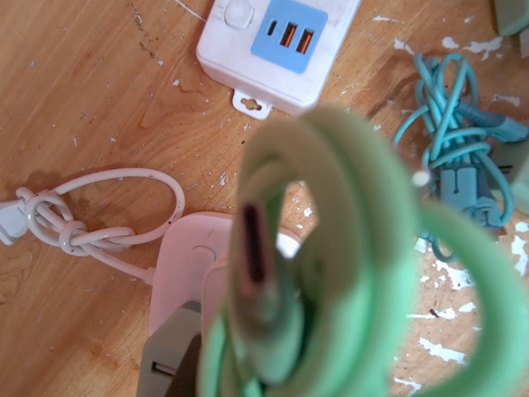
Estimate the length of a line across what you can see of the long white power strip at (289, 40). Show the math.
Actual span ≈ 7.8 cm
Edges: (212, 8), (334, 59)
Apparent span = √((334 − 212)² + (59 − 8)²) = 132 px
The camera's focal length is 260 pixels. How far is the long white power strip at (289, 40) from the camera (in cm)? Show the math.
Distance = focal length × actual span / apparent span = 260 × 7.8 / 132 = 15.4 cm
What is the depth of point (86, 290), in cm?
20.8
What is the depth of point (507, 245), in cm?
16.0
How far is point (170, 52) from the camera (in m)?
0.190
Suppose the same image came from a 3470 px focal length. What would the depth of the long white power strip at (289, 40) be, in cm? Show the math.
Distance = focal length × actual span / apparent span = 3470 × 7.8 / 132 = 205.0 cm
